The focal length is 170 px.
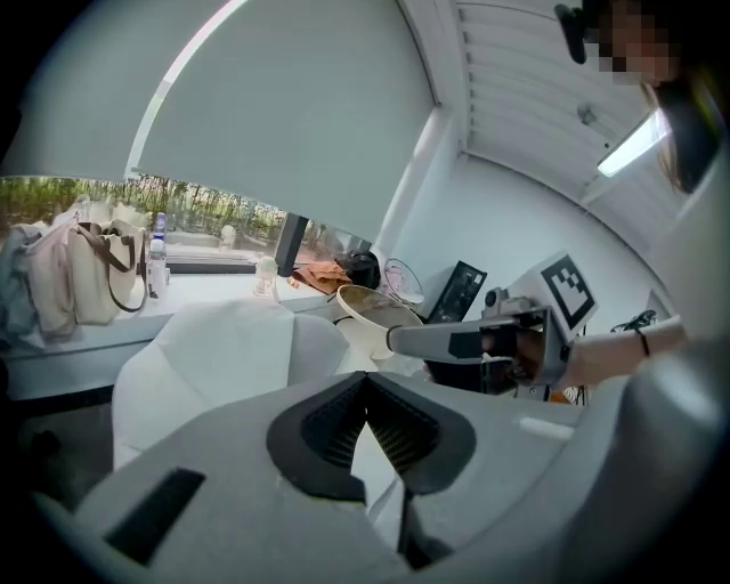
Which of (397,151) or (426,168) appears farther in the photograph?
(426,168)

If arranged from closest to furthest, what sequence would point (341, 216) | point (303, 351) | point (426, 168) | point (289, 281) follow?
point (303, 351)
point (289, 281)
point (341, 216)
point (426, 168)

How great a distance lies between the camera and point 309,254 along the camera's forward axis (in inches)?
55.72

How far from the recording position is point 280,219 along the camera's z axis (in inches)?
39.66

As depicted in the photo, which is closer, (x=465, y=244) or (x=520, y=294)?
(x=520, y=294)

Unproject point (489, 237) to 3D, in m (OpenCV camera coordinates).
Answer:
(1.778, -0.710, 2.108)

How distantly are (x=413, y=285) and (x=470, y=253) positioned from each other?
1.17m

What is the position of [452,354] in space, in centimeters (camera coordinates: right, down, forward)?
(7.1, 5.5, 12.7)

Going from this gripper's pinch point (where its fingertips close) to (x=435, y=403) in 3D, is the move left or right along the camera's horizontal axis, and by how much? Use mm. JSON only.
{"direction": "right", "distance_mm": 23}

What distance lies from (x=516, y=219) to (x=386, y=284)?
221.8 centimetres

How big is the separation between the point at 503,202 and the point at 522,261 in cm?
90.5

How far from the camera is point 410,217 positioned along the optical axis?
1.66 meters

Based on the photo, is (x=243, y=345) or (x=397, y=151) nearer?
(x=243, y=345)

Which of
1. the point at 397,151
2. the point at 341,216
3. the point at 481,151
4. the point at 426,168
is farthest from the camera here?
the point at 481,151

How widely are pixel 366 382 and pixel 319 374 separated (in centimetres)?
64.2

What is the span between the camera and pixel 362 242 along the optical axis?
1816 mm

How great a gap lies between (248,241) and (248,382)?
846mm

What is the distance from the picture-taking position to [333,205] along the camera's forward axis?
3.452ft

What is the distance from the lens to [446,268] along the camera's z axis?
242.3cm

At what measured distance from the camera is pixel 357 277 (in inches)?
58.25

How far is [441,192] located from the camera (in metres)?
2.27

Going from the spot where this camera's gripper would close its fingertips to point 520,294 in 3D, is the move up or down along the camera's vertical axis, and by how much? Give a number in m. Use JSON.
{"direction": "up", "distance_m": 0.046}

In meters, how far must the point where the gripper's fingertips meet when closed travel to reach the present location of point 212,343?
0.55

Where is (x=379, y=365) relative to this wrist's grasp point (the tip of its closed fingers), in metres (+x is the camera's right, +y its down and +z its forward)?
(0.078, 0.441, 0.917)

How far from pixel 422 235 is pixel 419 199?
95.9cm

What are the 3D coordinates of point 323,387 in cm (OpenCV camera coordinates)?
(-2.2, 5.3, 8.2)

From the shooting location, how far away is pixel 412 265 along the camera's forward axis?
104.16 inches
